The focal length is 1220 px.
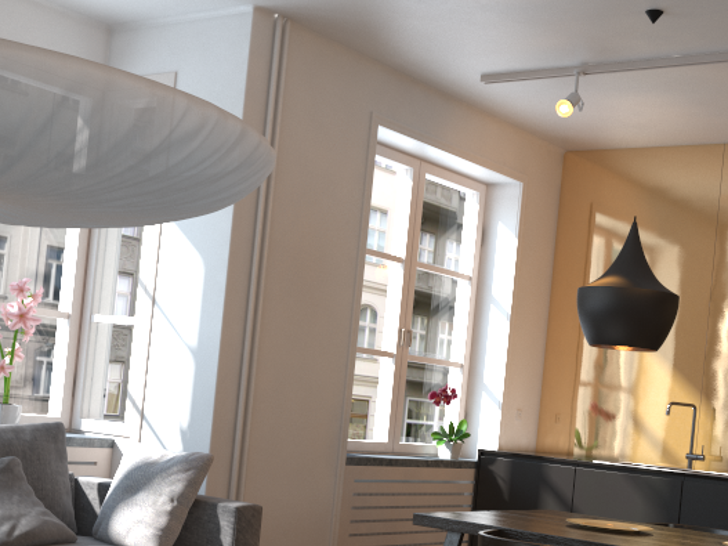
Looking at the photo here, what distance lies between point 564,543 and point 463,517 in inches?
20.9

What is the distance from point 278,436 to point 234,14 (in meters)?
1.92

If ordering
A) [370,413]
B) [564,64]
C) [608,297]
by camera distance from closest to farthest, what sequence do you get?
[608,297], [564,64], [370,413]

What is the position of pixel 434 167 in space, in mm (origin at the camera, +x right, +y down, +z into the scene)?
(405, -595, 7061)

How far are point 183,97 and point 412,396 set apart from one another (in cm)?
5102

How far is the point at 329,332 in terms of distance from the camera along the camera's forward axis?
236 inches

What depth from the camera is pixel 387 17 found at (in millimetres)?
5512

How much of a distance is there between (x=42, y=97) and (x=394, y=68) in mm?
4238

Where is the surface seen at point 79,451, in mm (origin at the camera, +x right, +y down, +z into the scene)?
(-1298, 815, 5587)

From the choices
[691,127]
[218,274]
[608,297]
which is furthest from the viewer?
[691,127]

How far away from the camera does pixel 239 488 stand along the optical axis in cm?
547

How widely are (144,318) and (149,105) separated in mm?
3504

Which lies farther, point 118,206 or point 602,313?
point 602,313

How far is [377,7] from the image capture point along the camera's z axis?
17.7 feet

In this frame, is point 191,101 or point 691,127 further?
point 691,127

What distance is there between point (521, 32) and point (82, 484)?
9.04ft

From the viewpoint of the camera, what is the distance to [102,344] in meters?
31.8

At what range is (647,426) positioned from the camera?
7.13m

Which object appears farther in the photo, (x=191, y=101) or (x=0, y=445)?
(x=0, y=445)

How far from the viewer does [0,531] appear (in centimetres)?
438

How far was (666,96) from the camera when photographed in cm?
626

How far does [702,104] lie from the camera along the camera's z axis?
6.34 metres

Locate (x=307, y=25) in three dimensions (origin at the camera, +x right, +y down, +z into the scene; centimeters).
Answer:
(-26, -113, 576)
